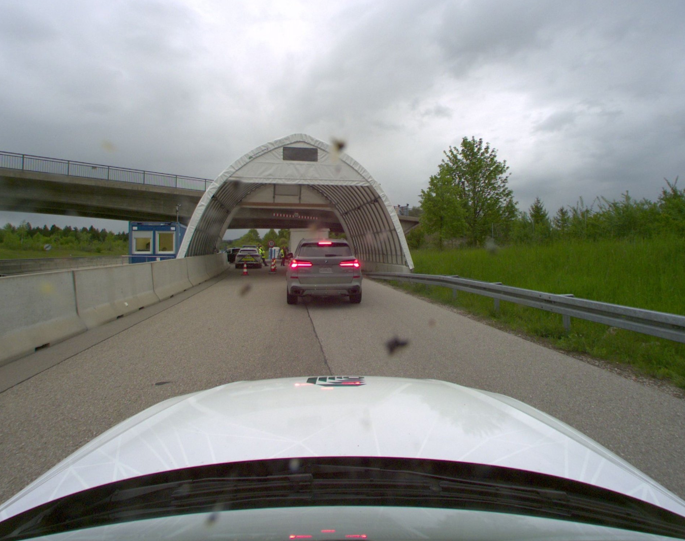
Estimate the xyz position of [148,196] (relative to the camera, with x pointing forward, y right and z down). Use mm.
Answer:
(29271, -16664, -6331)

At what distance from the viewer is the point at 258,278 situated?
1694 centimetres

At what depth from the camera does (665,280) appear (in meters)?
7.03

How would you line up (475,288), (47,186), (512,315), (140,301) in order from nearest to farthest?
1. (512,315)
2. (475,288)
3. (140,301)
4. (47,186)

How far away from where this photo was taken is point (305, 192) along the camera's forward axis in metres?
25.9

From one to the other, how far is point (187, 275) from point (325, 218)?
29253 mm

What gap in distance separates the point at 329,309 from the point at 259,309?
170cm

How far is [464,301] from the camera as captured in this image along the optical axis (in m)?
9.53

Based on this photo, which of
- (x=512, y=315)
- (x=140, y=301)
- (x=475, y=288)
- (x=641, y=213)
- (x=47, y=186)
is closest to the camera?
(x=512, y=315)

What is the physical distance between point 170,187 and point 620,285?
99.4 ft

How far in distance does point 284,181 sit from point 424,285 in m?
7.88

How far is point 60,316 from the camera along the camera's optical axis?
20.0 feet

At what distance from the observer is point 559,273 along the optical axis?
899 cm

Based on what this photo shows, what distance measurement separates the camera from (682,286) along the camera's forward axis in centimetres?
653

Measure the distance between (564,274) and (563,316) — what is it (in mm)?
3419

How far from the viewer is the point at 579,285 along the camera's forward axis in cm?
812

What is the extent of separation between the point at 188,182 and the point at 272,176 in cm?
1791

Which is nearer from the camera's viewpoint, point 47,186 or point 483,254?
point 483,254

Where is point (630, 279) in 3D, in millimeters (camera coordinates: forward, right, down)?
(7560, 5959, 157)

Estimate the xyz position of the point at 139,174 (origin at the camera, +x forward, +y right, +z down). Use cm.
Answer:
(2745, -1647, -771)

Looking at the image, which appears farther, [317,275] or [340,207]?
[340,207]

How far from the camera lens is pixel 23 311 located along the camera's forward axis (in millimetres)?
5278

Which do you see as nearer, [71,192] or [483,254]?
[483,254]
